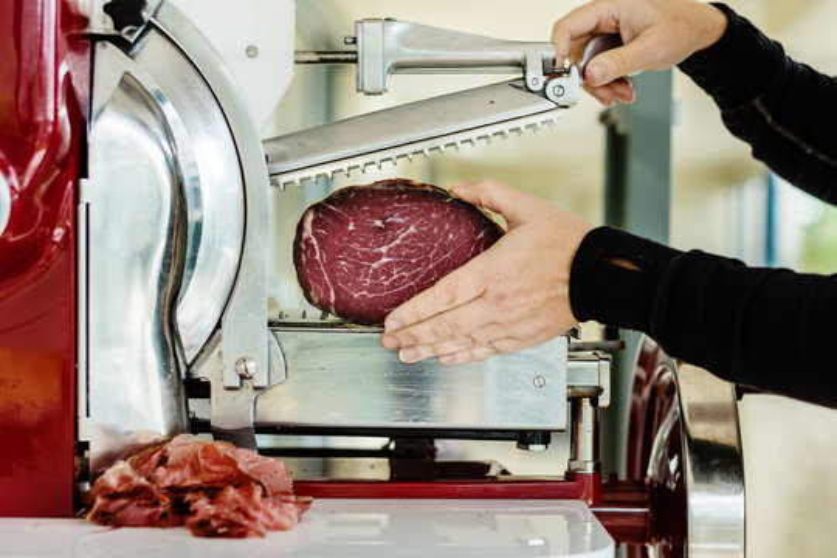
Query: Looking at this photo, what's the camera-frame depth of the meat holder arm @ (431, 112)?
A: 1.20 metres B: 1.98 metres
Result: A: 1.20 metres
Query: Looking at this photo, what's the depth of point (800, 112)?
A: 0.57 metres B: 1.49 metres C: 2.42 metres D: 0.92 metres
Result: B: 1.49 metres
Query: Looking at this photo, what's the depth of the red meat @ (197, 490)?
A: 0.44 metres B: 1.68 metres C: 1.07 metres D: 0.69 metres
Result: C: 1.07 metres
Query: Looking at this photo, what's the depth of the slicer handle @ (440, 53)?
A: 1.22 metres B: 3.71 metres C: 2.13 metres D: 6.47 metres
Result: A: 1.22 metres
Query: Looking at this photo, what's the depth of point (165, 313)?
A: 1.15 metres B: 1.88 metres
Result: A: 1.15 metres
